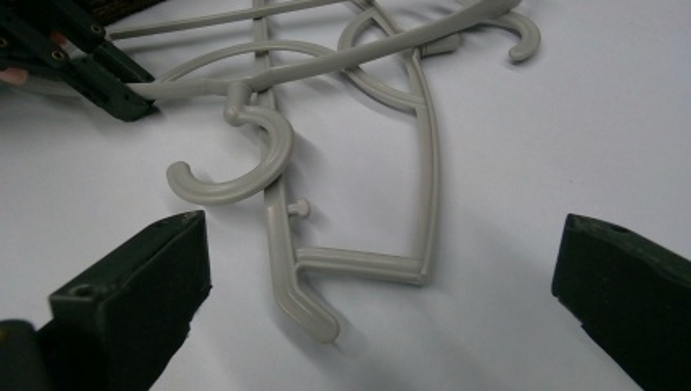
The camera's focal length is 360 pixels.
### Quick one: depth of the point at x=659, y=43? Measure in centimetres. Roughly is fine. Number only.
23

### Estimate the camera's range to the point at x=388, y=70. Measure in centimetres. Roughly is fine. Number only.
24

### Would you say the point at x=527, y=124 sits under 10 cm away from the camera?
no

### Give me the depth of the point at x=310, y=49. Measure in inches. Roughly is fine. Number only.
10

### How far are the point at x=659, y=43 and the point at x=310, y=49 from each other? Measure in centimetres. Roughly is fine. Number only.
23

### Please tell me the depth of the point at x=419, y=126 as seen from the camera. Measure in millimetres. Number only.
198

